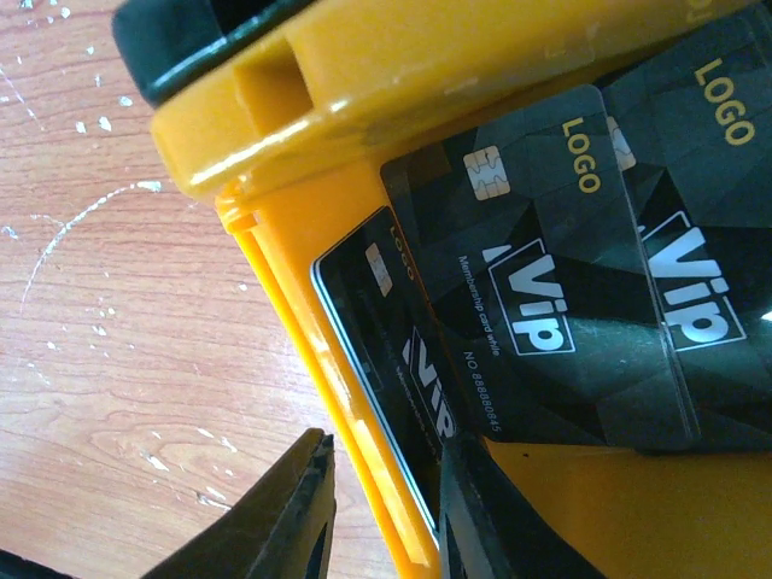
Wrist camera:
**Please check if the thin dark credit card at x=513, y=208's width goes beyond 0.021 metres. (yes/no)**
yes

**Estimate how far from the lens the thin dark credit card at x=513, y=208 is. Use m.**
0.101 metres

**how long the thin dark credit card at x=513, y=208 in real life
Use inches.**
3.1 inches

